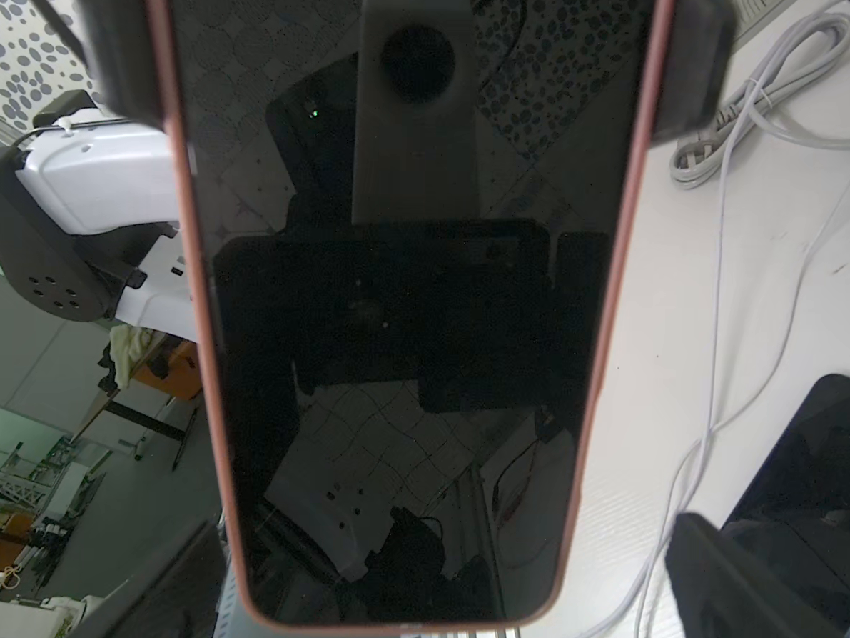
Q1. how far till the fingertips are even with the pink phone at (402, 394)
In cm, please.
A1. approx. 0.8 centimetres

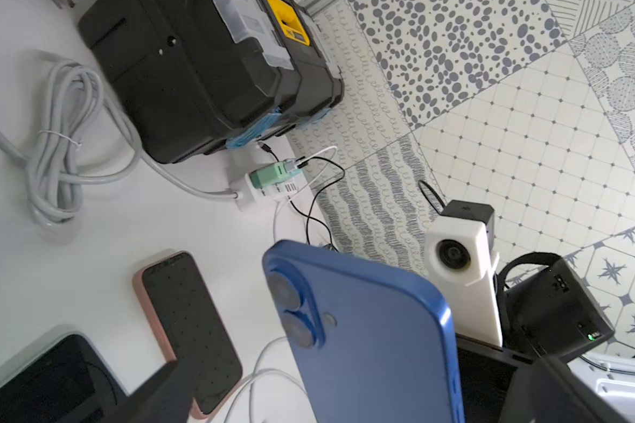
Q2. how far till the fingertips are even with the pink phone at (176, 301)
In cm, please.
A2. approx. 19.5 centimetres

